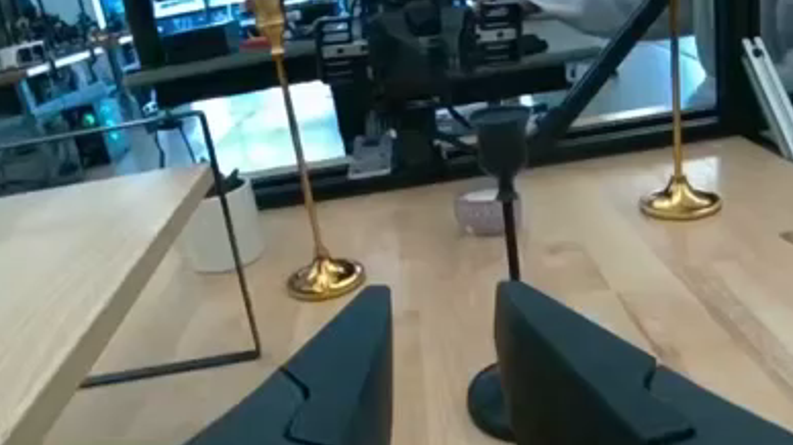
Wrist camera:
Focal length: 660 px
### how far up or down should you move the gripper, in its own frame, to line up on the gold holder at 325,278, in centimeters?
It's 20.2 cm down in the gripper's frame.

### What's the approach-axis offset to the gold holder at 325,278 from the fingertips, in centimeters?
Approx. 39.7 cm.

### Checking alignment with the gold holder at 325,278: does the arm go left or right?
Left, as far as I can tell.

